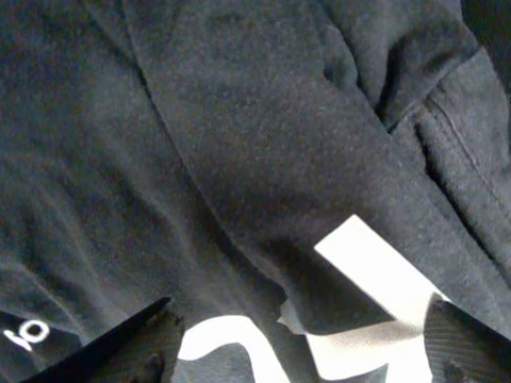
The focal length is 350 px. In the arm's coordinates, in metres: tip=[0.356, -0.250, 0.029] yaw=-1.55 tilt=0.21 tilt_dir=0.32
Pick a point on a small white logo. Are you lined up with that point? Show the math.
Small white logo: at (27, 338)
Spot straight below the gripper: (303, 306)
Offset right in the image ≈ -0.106 m
Offset up in the image ≈ -0.029 m
Image right, in the arm's axes = (cos(yaw), sin(yaw)) = (cos(-1.55), sin(-1.55)) = (0.021, -1.000)
Image up, in the arm's axes = (-sin(yaw), cos(yaw)) = (1.000, 0.021)
Move = offset right × image right + offset up × image up = -0.106 × (0.021, -1.000) + (-0.029) × (1.000, 0.021) = (-0.031, 0.105) m
New position = tip + move = (0.356, -0.250) + (-0.031, 0.105) = (0.325, -0.145) m
Length of the move = √((-0.031)² + 0.105²) = 0.109 m
Lined up (within 0.02 m)? 0.109 ≥ 0.02, so no
